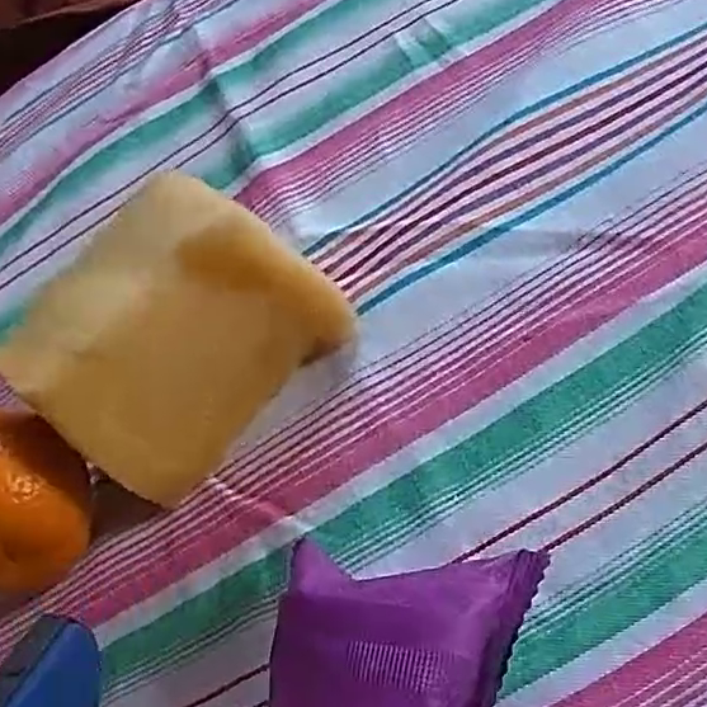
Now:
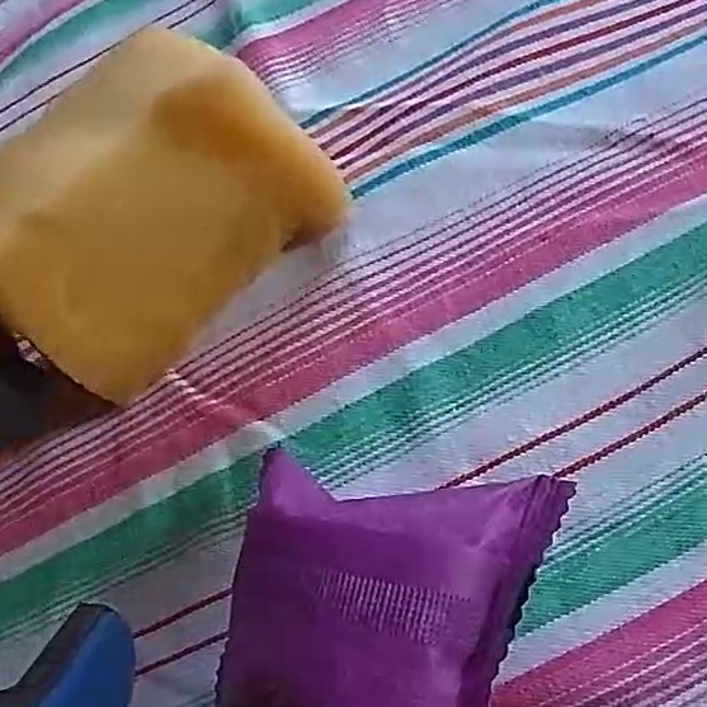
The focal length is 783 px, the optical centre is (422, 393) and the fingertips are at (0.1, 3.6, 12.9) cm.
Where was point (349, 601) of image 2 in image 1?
[365, 665]
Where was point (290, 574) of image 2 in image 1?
[315, 646]
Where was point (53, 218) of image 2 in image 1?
[98, 351]
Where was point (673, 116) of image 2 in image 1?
[637, 213]
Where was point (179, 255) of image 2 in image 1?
[209, 377]
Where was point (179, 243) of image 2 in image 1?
[208, 366]
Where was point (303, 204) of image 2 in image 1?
[315, 326]
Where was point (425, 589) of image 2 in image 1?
[427, 651]
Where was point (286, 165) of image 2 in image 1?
[296, 293]
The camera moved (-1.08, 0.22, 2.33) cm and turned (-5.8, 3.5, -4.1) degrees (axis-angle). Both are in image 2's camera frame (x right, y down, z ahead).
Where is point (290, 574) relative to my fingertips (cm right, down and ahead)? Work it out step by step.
Same point in image 1: (315, 646)
Lens distortion: too large to triangulate
Estimated depth ~ 12.0 cm
Right of the camera = (x - centre x) * depth / focal length = (290 - 422) * 12.0 / 783 = -2.0 cm
Down from the camera = (y - centre y) * depth / focal length = (574 - 393) * 12.0 / 783 = 2.8 cm
From the fingertips = (right, down, depth) - fingertips = (-2.0, 2.8, 12.0) - (0.1, 3.6, 12.9) = (-2.1, -0.8, -0.9) cm
Between the fingers? maybe
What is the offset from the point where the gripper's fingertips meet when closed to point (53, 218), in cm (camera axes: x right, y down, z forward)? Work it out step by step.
Same point in image 1: (98, 351)
Lens distortion: too large to triangulate
Estimated depth ~ 13.3 cm
Right of the camera ~ -6.9 cm
Down from the camera ~ -3.3 cm
From the fingertips = (right, down, depth) - fingertips = (-6.9, -3.3, 13.3) - (0.1, 3.6, 12.9) = (-7.0, -6.9, 0.4) cm
Between the fingers? no
